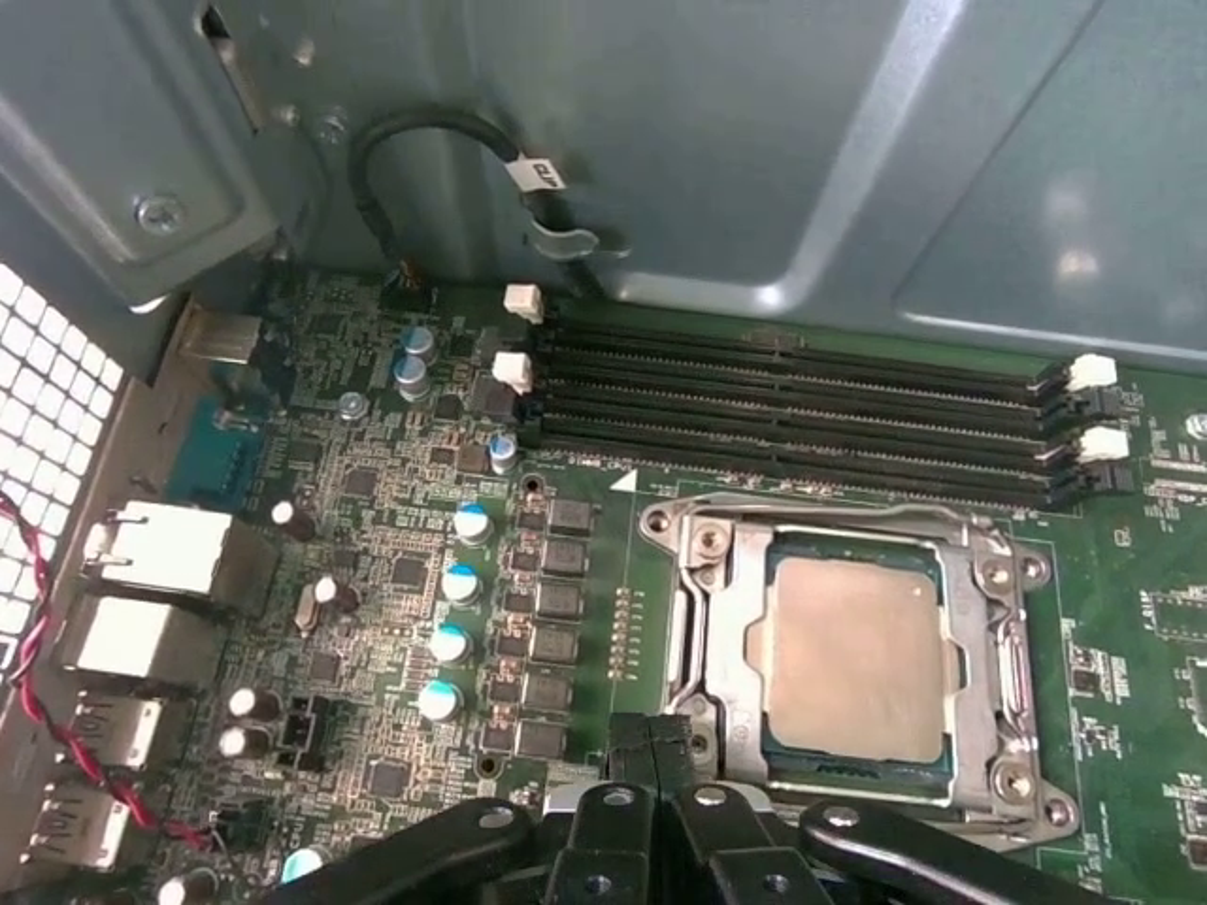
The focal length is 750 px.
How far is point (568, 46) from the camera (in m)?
0.143
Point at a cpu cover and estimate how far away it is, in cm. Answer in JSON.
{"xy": [859, 526], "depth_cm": 18.7}
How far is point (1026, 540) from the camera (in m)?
0.189
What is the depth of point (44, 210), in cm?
12.4
